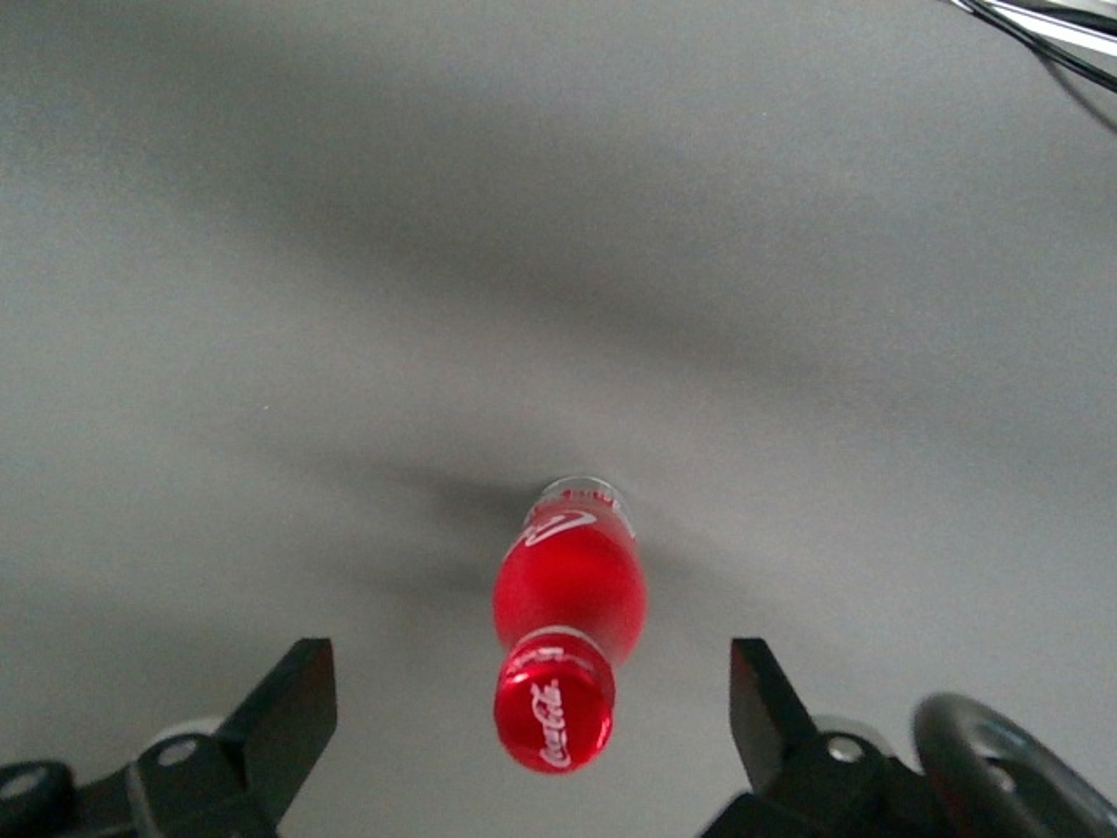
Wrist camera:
Can you confirm whether the round shiny red cap near x=552, y=707 is wider than 0.01 meters?
Answer:
Yes
Work out the camera-relative left/right, up/down and forward/back move that takes the bottle near x=568, y=594 to the spot where the round shiny red cap near x=552, y=707 is.
Answer:
Left 0.003 meters; down 0.012 meters; back 0.045 meters
